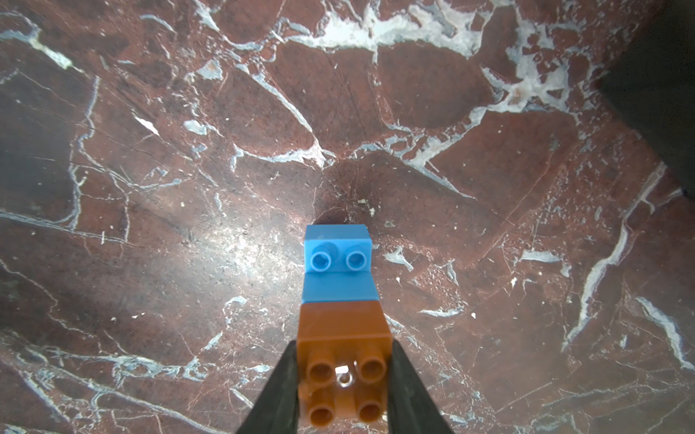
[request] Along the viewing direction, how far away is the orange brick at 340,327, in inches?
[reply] about 3.2 inches
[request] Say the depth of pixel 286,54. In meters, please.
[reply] about 0.140 meters
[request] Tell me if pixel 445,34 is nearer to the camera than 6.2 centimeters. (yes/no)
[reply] no
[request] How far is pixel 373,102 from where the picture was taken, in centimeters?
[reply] about 15.1 centimeters
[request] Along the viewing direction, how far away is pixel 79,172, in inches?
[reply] about 5.9 inches
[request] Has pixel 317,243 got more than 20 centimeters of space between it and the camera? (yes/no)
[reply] no
